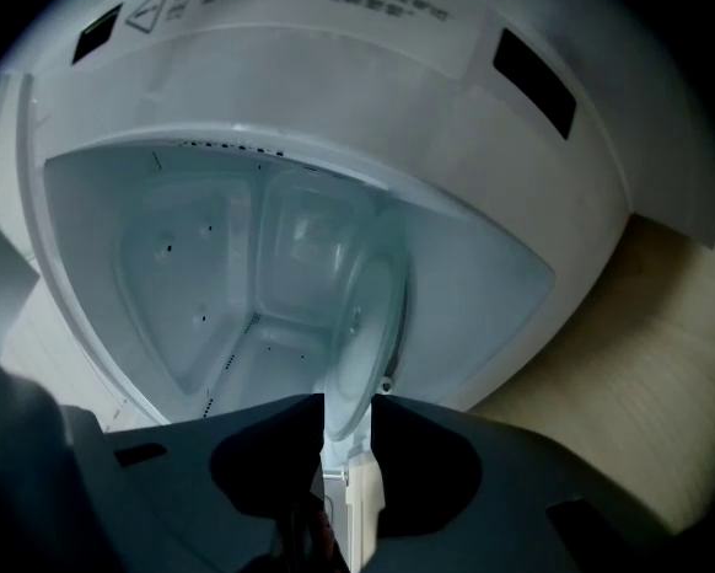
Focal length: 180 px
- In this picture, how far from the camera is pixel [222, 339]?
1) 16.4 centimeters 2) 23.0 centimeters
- 2)
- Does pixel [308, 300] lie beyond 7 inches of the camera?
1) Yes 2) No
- 1)
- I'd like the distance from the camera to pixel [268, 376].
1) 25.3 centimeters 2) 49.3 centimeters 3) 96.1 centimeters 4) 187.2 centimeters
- 1)
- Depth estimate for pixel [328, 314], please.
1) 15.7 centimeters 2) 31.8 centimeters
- 2)
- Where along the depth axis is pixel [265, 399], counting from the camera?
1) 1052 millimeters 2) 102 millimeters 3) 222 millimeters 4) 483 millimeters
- 3)
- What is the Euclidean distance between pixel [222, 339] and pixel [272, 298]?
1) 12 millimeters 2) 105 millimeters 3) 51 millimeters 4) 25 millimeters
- 2)
